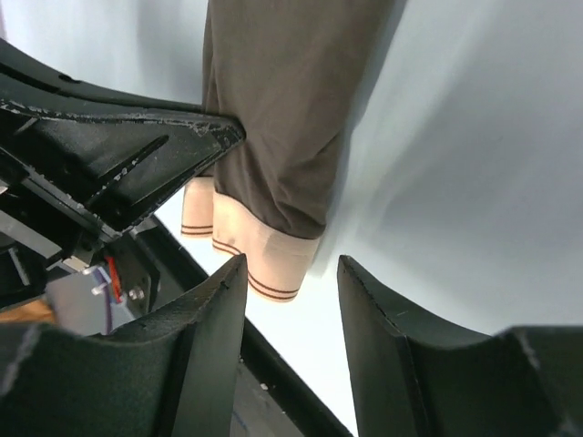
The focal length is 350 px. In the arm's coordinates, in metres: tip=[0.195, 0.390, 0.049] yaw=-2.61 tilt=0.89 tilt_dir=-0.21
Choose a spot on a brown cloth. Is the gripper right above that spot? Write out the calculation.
Brown cloth: at (284, 61)
Spot straight below the gripper: (317, 249)
Offset right in the picture: about -0.011 m
Offset up in the picture: about 0.082 m
Picture right, in the arm's axes = (cos(yaw), sin(yaw)) = (cos(-2.61), sin(-2.61)) = (-0.862, -0.507)
Picture up, in the arm's axes = (-sin(yaw), cos(yaw)) = (0.507, -0.862)
Move = offset right * picture right + offset up * picture up = -0.011 * (-0.862, -0.507) + 0.082 * (0.507, -0.862) = (0.051, -0.065) m
Target = tip + move = (0.195, 0.390) + (0.051, -0.065) = (0.246, 0.325) m
Distance to move = sqrt(0.051^2 + (-0.065)^2) = 0.083 m
Lined up (within 0.02 m)? 0.083 >= 0.02, so no
